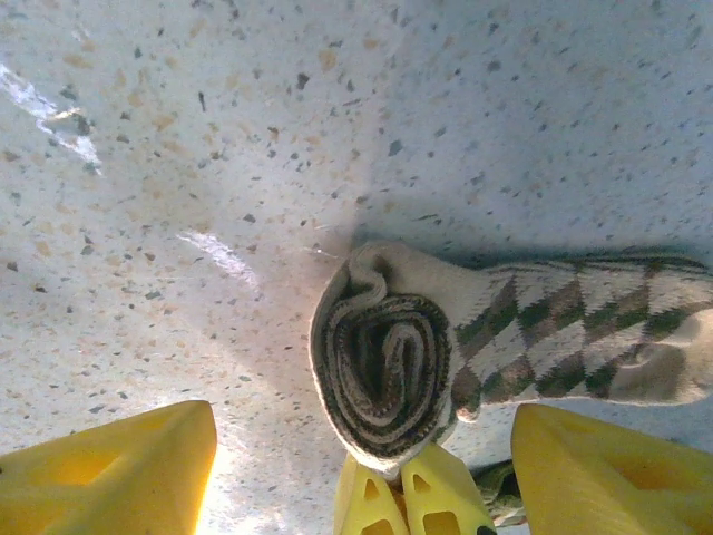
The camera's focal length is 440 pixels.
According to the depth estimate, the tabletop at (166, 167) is 9 centimetres from the camera.
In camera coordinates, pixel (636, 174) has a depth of 13 centimetres.
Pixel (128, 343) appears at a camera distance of 13 centimetres.
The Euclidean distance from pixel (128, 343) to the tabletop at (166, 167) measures 6 centimetres.
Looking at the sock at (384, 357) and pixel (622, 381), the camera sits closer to the sock at (384, 357).
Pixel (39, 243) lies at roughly 10 centimetres from the camera.
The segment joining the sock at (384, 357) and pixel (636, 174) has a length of 10 centimetres.
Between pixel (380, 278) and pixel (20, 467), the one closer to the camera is pixel (20, 467).
